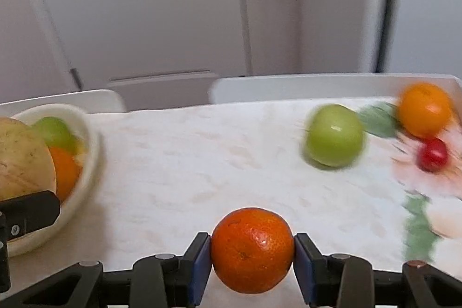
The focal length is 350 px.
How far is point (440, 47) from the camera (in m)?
0.381
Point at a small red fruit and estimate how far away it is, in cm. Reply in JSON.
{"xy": [432, 154], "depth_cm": 28.0}
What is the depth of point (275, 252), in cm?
12.5
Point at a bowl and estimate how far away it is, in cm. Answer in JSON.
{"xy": [88, 158], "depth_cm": 28.7}
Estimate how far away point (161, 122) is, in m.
0.359
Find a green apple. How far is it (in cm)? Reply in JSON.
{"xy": [335, 136], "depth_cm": 27.7}
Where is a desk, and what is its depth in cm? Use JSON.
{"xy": [199, 171], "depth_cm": 31.3}
